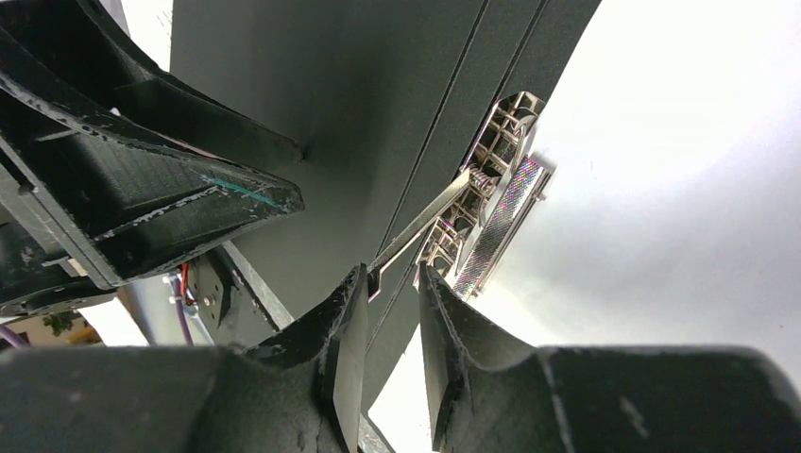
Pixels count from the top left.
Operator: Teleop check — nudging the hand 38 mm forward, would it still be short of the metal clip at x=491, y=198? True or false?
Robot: false
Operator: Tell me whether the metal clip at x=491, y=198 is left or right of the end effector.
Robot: That's right.
